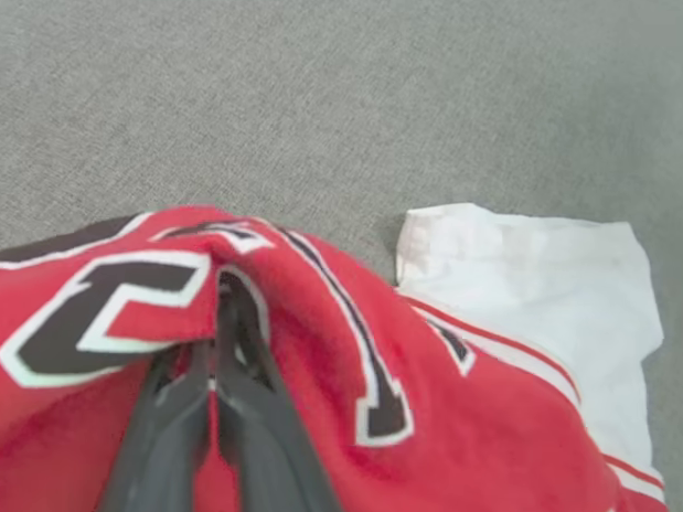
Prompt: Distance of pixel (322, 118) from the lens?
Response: 29 centimeters

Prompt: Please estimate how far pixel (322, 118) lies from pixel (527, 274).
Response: 12 centimeters

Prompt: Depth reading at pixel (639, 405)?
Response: 27 centimeters

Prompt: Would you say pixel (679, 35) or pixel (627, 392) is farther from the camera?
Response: Pixel (679, 35)

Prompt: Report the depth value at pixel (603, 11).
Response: 41 centimeters

